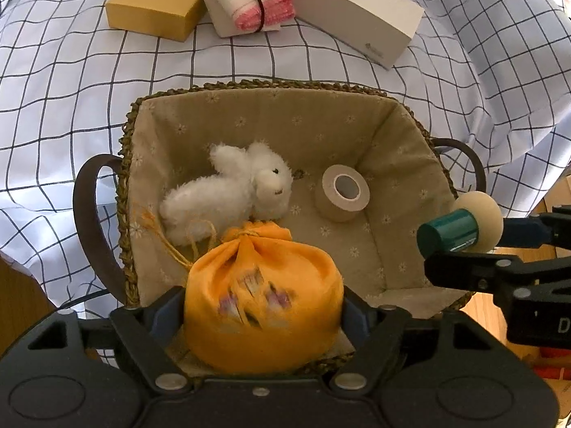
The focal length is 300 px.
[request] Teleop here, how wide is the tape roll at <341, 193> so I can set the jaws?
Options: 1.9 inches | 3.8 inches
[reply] 1.9 inches
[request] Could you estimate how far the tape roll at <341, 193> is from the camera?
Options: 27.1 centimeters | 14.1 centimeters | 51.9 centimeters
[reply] 27.1 centimeters
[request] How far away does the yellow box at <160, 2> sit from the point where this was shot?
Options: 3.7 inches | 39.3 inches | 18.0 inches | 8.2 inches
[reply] 8.2 inches
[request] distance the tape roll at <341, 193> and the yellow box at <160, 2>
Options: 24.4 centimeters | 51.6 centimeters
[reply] 24.4 centimeters
